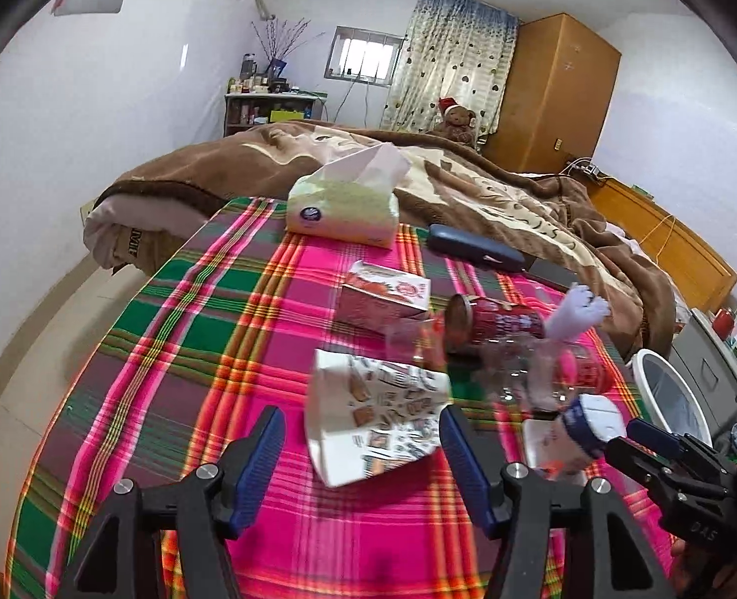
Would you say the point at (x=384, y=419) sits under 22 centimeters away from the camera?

yes

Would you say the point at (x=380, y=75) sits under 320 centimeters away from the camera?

yes

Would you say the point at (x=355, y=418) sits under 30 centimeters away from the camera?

yes

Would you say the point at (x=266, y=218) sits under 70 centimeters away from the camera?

yes

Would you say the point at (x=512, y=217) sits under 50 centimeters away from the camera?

no

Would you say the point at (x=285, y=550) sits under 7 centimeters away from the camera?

no

